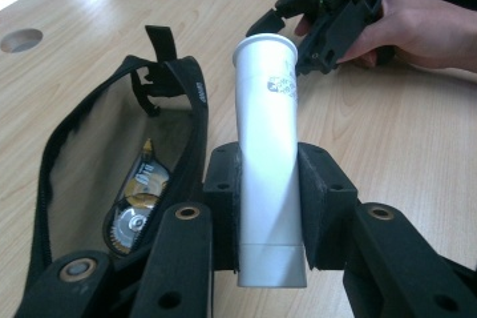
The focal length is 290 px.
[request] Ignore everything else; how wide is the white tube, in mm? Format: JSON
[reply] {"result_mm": 19}
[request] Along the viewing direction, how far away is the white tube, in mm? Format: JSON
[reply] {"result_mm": 100}
